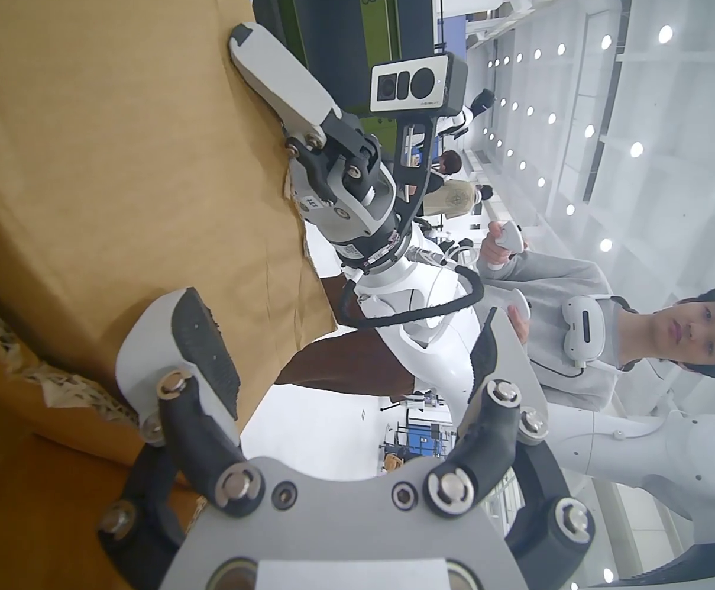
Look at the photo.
> Estimate depth: the spot at pixel 189,350.
(1) 84 millimetres
(2) 40 millimetres
1
> Estimate depth: the spot at pixel 461,83.
(1) 48 millimetres
(2) 75 millimetres
(3) 189 millimetres
(4) 119 millimetres
3
> Estimate depth: the spot at pixel 163,351.
(1) 78 millimetres
(2) 141 millimetres
(3) 24 millimetres
(4) 43 millimetres
1
